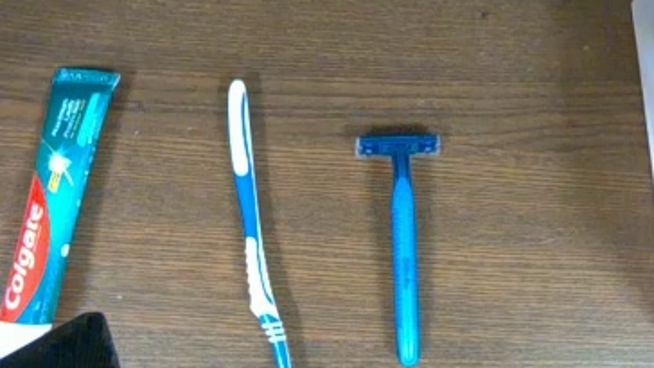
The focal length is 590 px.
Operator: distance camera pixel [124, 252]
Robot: 0.305 metres
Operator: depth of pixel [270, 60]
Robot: 0.311 metres
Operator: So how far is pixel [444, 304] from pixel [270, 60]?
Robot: 0.156 metres
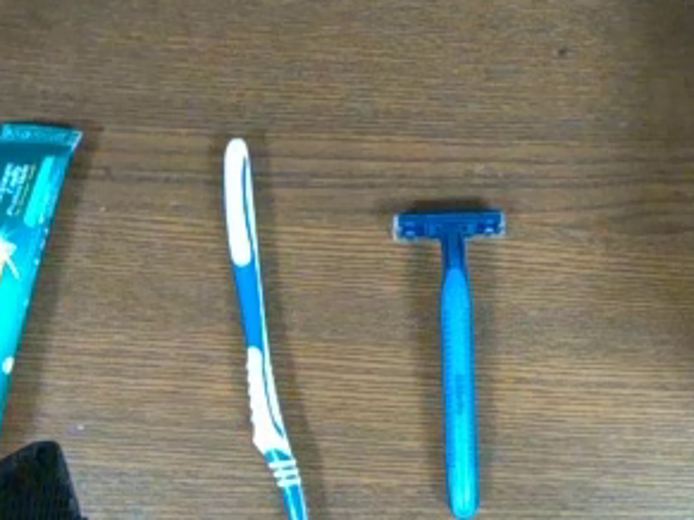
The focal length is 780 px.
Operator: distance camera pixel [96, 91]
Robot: 0.318 metres
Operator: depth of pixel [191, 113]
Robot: 0.315 metres
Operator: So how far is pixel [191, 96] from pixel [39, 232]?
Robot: 0.076 metres
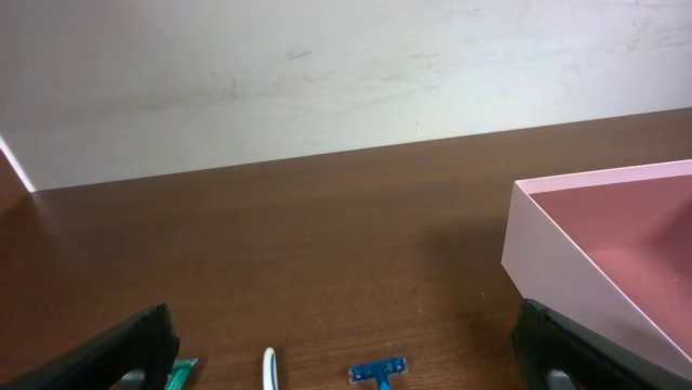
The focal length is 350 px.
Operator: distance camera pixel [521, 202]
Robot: 0.286 metres
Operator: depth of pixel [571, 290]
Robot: 0.230 metres
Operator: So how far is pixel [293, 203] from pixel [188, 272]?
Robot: 0.164 metres
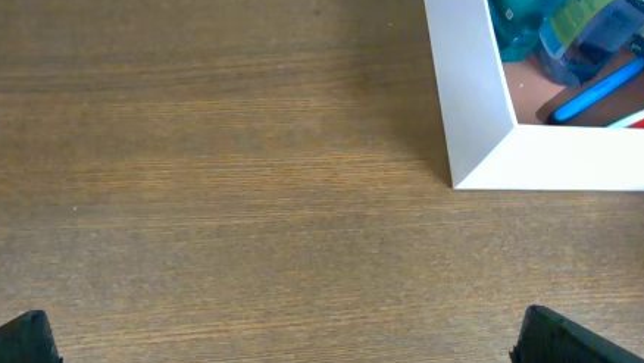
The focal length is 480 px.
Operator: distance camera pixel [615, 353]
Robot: 0.076 metres
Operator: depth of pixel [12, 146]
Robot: 0.317 metres
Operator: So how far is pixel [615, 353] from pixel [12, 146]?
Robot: 0.359 metres
